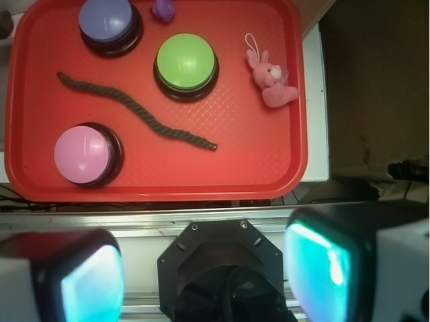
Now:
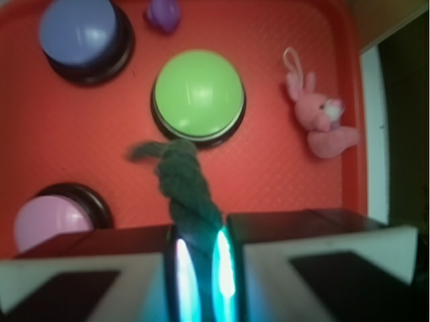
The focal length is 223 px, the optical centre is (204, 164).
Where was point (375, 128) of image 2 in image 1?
[317, 91]
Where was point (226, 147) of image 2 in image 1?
[205, 101]
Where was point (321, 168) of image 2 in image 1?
[273, 117]
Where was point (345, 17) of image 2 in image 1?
[291, 12]
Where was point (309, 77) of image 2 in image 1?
[264, 53]
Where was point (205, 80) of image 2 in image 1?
[189, 50]
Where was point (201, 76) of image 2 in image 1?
[186, 48]
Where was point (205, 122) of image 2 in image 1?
[189, 78]
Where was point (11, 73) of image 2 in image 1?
[53, 48]
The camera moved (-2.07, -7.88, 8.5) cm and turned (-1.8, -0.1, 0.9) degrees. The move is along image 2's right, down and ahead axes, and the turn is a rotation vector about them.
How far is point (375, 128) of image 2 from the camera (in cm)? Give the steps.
In image 1: (317, 91)
Lens distortion: too large to triangulate
Depth by eye ~ 21.9 cm
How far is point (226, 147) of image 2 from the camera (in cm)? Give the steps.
In image 1: (205, 101)
Lens distortion: small
Corrected for the turn = (205, 101) rotated by (1.8, 0.1, -0.9) degrees = (204, 93)
Shift in y = 93 - 147 = -54 px
Pixels from centre = 93 - 164 = -71 px
Depth = (focal length * move down - pixels from centre * move ahead) / shift = (223 * (-7.88) - (-71) * 8.5) / (-54) = (-1757.24 - (-603.5)) / (-54) = -1153.74 / (-54) = 21.4 cm
